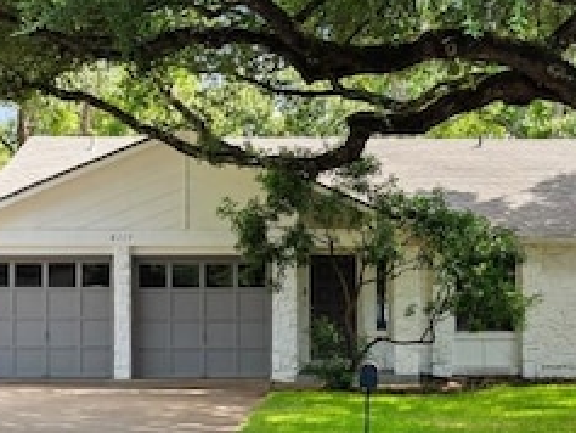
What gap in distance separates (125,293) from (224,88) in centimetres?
809

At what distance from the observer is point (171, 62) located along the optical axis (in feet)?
53.8

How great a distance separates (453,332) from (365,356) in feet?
6.59

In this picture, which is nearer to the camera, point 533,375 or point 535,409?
point 535,409

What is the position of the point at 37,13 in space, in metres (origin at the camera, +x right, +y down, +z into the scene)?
(-2.24, -1.82, 10.87)

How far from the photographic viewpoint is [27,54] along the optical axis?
15163 mm

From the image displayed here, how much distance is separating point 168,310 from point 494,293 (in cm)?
643

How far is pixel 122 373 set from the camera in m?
21.6

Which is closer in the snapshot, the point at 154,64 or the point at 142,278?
the point at 154,64

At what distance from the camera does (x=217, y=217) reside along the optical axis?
70.4ft

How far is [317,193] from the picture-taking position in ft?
64.0

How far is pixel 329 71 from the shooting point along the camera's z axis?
49.1 ft

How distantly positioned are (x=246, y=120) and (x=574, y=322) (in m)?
12.7

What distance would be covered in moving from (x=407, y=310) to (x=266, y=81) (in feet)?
16.6

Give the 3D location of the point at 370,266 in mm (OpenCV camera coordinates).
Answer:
(1464, 882, 20528)

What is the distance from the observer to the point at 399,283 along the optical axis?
20.9 meters

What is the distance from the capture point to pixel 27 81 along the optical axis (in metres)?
16.4

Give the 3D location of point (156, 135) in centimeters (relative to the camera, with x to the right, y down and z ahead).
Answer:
(-206, -128, 1886)

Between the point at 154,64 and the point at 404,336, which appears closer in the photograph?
the point at 154,64

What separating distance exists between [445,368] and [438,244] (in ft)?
10.8

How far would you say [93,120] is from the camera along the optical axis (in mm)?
40576
